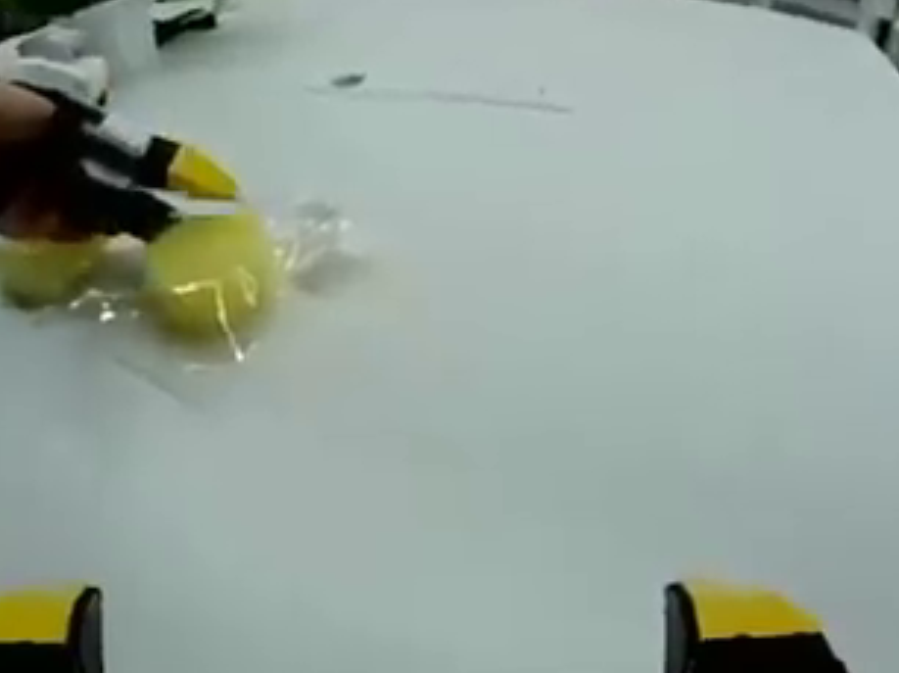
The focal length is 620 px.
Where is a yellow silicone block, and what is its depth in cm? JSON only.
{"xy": [215, 274], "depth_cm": 33.4}
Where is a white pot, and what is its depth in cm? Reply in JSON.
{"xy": [118, 24], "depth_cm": 77.8}
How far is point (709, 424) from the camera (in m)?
0.255
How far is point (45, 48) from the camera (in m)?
0.343
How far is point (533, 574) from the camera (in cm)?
21.8
